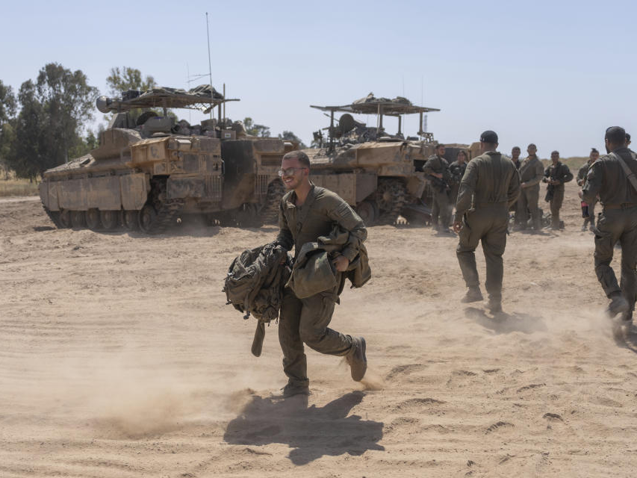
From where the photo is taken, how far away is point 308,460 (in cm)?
361

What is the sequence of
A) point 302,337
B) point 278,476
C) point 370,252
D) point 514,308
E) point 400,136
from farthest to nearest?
point 400,136, point 370,252, point 514,308, point 302,337, point 278,476

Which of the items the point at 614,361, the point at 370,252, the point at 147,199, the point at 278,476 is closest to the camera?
the point at 278,476

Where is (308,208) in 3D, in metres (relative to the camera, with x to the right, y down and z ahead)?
(-0.07, -0.21, 4.43)

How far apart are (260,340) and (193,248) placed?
7.64 metres

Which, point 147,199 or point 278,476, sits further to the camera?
point 147,199

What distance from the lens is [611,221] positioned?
239 inches

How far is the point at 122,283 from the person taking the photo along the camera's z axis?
28.5ft

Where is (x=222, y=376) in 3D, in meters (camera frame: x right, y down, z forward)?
(-0.75, 1.07, 5.13)

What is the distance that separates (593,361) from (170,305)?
4.46 metres

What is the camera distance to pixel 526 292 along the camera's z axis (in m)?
7.88

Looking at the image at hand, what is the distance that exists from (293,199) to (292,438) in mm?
1586

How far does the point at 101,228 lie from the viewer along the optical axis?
17.6 meters

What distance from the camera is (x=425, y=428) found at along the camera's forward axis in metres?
4.01

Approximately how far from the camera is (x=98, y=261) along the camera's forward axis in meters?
10.5

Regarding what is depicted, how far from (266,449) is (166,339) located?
2.67 m

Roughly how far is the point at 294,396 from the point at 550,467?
181cm

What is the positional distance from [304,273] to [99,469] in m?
1.60

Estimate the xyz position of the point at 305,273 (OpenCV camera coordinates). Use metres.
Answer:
(-0.08, 0.22, 4.13)

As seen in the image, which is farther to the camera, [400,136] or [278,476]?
[400,136]

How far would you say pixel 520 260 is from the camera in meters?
9.95

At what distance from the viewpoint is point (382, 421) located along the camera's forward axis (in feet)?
13.6

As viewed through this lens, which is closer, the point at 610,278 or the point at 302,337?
the point at 302,337
